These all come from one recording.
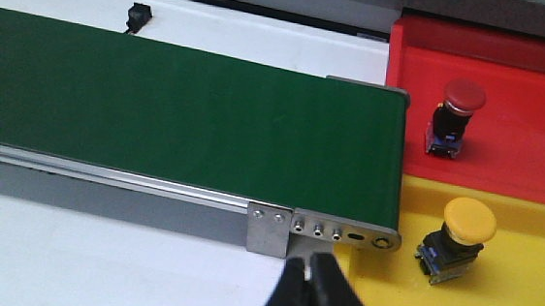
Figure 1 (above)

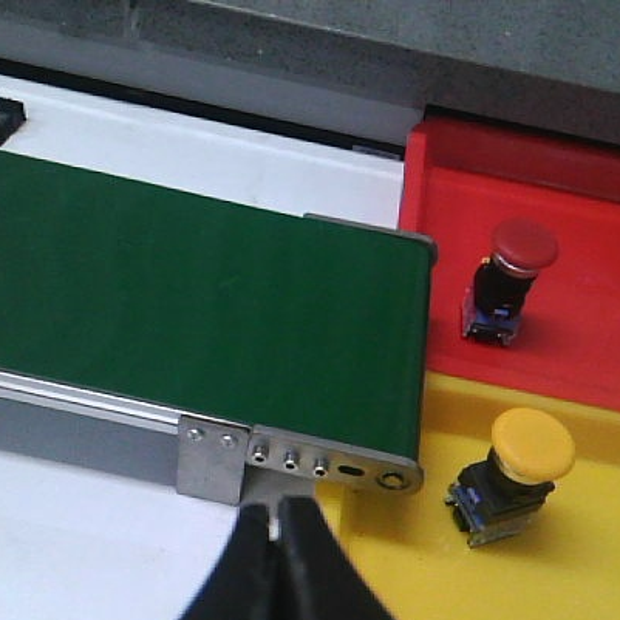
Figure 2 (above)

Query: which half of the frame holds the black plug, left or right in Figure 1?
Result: left
